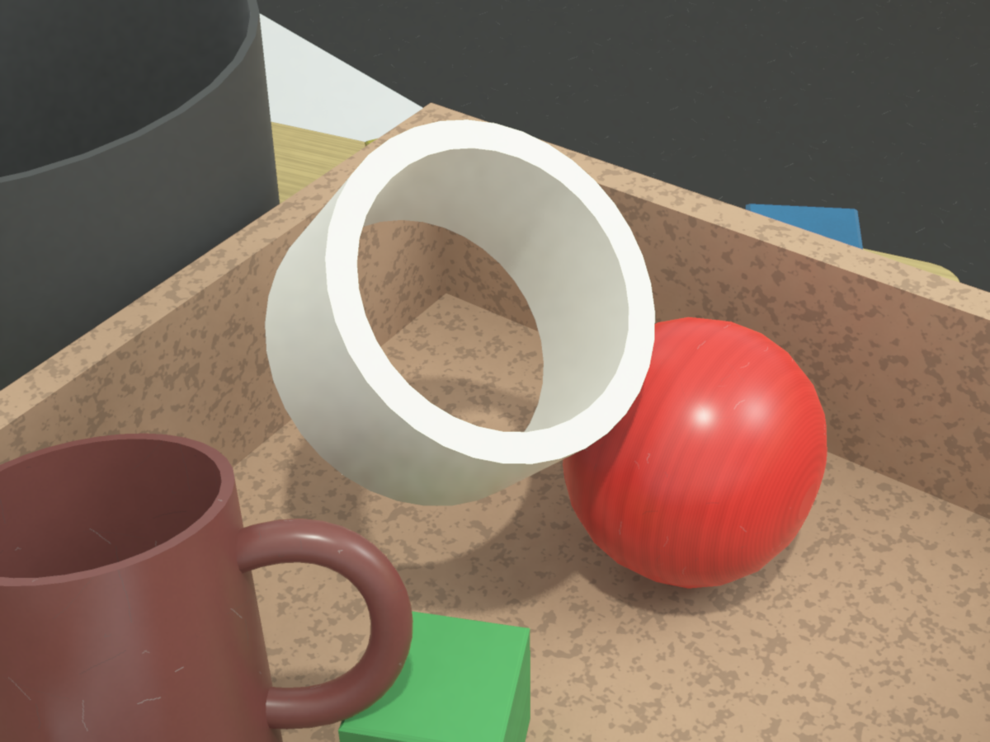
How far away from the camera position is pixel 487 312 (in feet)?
1.728

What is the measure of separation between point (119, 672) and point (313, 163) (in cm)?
35.7

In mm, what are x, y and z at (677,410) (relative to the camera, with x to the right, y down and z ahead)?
(48, 11, 372)

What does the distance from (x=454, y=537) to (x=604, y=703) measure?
77mm

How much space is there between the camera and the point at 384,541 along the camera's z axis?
0.437m

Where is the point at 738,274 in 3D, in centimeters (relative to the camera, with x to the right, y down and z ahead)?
(7.7, -3.1, 44.6)

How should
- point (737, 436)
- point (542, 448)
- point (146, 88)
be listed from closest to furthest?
1. point (542, 448)
2. point (737, 436)
3. point (146, 88)

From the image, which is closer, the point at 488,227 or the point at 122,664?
the point at 122,664

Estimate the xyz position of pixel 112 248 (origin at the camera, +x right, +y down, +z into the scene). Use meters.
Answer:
(-0.115, -0.037, 0.423)

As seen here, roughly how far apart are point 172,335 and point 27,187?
0.191 feet

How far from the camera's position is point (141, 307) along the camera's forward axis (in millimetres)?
412

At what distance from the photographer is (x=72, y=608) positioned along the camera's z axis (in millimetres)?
288

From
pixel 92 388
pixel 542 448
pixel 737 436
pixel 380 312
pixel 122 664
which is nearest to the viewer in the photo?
pixel 122 664

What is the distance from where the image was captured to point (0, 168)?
23.46 inches

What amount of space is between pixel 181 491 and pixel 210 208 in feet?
0.433

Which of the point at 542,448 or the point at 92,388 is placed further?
the point at 92,388

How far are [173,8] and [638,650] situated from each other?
0.308m

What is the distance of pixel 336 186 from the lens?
46.2 cm

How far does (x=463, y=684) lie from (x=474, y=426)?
0.211 ft

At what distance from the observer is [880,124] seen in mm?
2477

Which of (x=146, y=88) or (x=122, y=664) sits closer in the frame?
(x=122, y=664)

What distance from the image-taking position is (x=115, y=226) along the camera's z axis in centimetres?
42.0

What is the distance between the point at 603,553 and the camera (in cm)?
43.1
